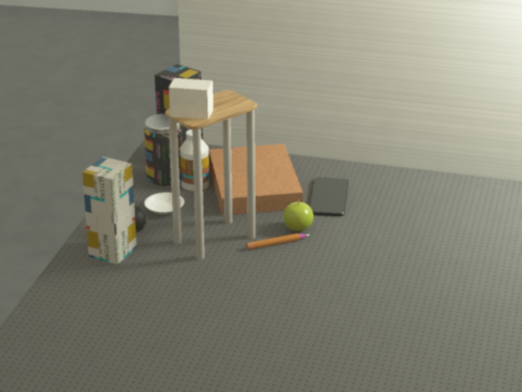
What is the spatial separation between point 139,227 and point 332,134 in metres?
0.77

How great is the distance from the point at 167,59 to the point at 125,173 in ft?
8.81

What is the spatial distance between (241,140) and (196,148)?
871mm

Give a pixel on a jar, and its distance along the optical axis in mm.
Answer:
[159, 149], 2787 mm

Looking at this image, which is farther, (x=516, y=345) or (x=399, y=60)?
(x=399, y=60)

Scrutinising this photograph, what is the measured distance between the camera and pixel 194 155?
2.46 meters

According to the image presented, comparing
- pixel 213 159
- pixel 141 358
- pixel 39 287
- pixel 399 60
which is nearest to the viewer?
pixel 141 358

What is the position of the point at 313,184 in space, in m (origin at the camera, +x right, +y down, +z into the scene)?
(0.112, -0.025, 2.820)

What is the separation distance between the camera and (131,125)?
4633 mm

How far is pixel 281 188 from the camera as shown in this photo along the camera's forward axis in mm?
2739

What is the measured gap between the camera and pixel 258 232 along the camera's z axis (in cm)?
266.0

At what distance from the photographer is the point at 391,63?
3.12 m

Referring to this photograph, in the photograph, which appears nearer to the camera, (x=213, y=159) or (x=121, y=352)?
(x=121, y=352)

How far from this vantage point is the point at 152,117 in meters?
2.81

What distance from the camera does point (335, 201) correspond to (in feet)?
9.03

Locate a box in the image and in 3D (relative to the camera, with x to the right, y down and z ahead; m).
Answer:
(269, 178), at (0.018, -0.037, 2.776)

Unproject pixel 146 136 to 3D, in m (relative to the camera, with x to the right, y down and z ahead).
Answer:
(-0.240, -0.124, 2.792)

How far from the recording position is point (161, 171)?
2811 mm

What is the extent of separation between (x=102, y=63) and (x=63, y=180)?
3.115 ft
